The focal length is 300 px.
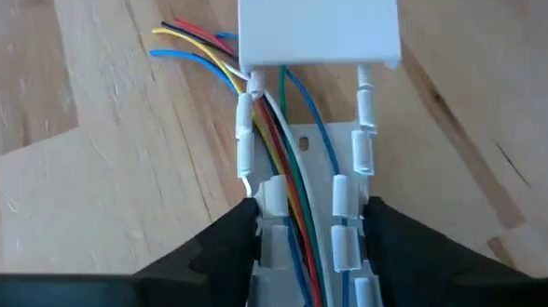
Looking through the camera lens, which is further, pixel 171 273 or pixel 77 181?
pixel 77 181

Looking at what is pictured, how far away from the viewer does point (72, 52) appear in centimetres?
16.3

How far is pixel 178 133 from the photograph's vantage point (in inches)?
5.71

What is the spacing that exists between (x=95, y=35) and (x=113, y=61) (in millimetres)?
21

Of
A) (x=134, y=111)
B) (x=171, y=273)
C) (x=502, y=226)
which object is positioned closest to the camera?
(x=171, y=273)

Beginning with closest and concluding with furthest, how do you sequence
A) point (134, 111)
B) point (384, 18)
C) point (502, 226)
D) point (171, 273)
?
point (171, 273)
point (384, 18)
point (502, 226)
point (134, 111)

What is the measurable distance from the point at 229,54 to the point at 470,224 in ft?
0.449

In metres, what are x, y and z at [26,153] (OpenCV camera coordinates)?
(-0.119, 0.000, 0.146)

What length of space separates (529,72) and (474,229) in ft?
0.283

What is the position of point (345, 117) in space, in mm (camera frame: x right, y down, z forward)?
(34, -17, 143)

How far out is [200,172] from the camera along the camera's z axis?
138mm

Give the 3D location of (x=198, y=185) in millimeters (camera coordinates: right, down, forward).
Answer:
(-34, 15, 137)

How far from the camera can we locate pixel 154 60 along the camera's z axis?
15.9 cm

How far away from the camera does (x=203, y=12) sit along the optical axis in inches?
6.59

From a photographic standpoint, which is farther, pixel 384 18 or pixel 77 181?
pixel 77 181

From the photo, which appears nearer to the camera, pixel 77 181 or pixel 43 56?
pixel 77 181

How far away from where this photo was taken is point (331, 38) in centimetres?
9.2

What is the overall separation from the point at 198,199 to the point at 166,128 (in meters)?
0.039

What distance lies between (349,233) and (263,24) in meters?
0.070

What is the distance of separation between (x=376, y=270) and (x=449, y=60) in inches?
4.59

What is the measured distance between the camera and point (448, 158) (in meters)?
0.134

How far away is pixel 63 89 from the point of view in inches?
6.15

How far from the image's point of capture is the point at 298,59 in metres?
0.092
